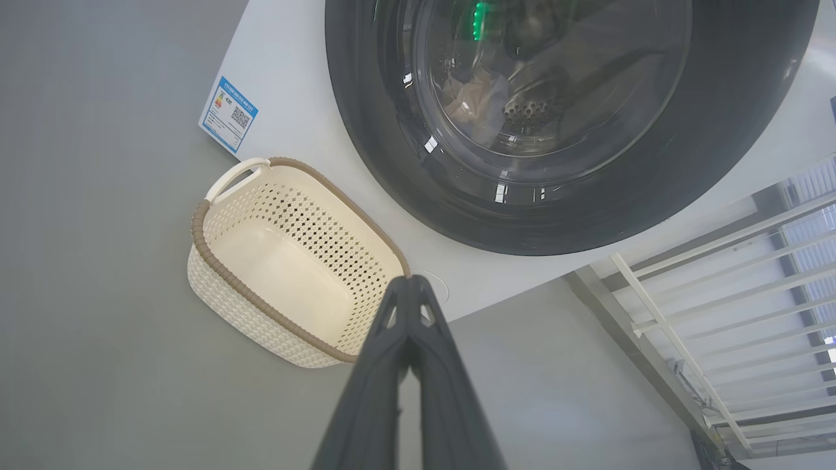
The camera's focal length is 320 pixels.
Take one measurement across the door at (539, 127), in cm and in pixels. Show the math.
True span ~ 44.0 cm
Edges: (345, 127), (764, 127)
Span in pixels = 764 - 345 = 419 px
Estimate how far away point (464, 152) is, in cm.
44.8
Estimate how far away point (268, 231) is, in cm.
52.7
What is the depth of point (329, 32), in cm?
34.8
